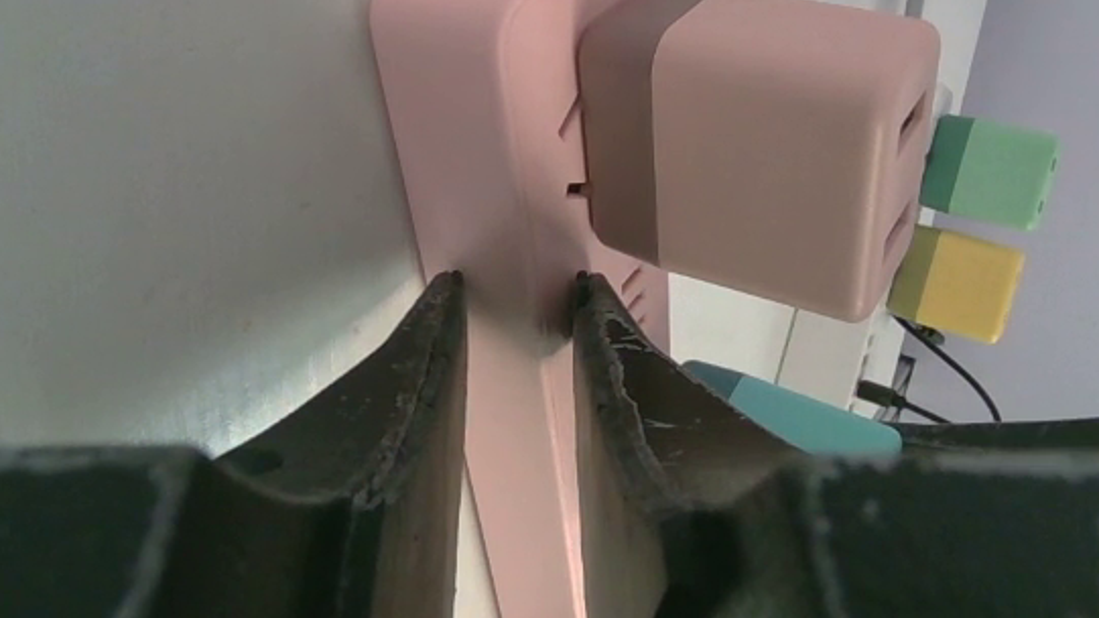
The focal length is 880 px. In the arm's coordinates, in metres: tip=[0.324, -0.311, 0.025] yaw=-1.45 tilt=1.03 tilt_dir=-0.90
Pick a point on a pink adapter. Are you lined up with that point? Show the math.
Pink adapter: pixel (699, 116)
Spot straight below the gripper: (441, 262)
Gap right in the image ≈ 0.002 m
Gap up in the image ≈ 0.036 m
Image right, in the arm's axes = (cos(yaw), sin(yaw)) = (cos(-1.45), sin(-1.45)) = (0.121, -0.993)
Image up, in the arm's axes = (-sin(yaw), cos(yaw)) = (0.993, 0.121)
Move = gap right × image right + gap up × image up = 0.002 × (0.121, -0.993) + 0.036 × (0.993, 0.121) = (0.036, 0.002) m
Target = tip + move = (0.324, -0.311) + (0.036, 0.002) = (0.360, -0.309) m
Length of the move = √(0.036² + 0.002²) = 0.036 m
Lined up (within 0.02 m)? 0.036 ≥ 0.02, so no
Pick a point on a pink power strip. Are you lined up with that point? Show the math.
Pink power strip: pixel (478, 15)
Spot straight below the gripper: (441, 262)
Gap right in the image ≈ -0.013 m (measured in the arm's xy plane; from this camera angle, the point appears right of the landing spot)
Gap up in the image ≈ 0.050 m
Image right, in the arm's axes = (cos(yaw), sin(yaw)) = (cos(-1.45), sin(-1.45)) = (0.121, -0.993)
Image up, in the arm's axes = (-sin(yaw), cos(yaw)) = (0.993, 0.121)
Move = gap right × image right + gap up × image up = -0.013 × (0.121, -0.993) + 0.050 × (0.993, 0.121) = (0.048, 0.019) m
Target = tip + move = (0.324, -0.311) + (0.048, 0.019) = (0.372, -0.292) m
Length of the move = √(0.048² + 0.019²) = 0.052 m
Lined up (within 0.02 m)? 0.052 ≥ 0.02, so no
